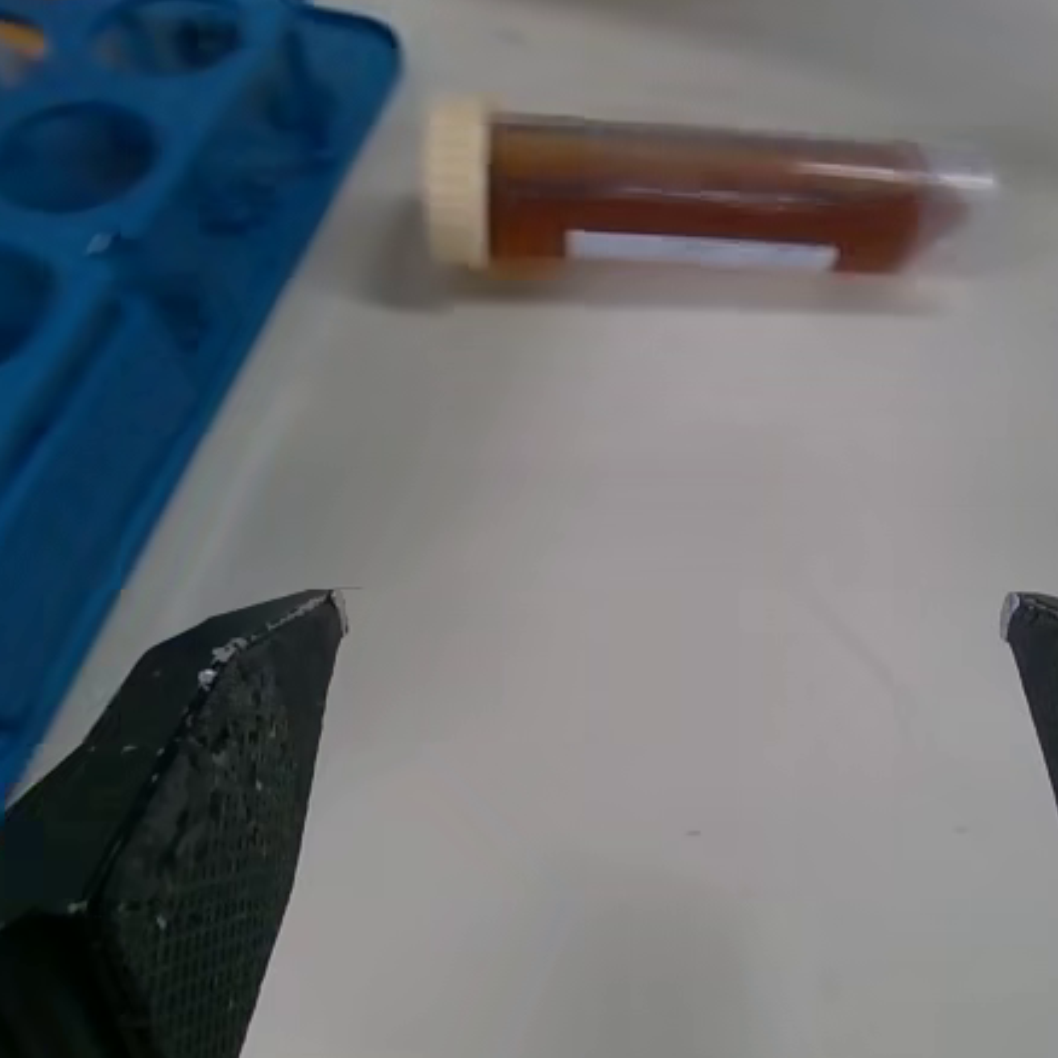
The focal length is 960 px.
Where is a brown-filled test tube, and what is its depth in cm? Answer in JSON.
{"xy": [527, 194], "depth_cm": 19.3}
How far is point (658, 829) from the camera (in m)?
0.155
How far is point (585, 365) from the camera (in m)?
0.205
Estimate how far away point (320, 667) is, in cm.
9.6
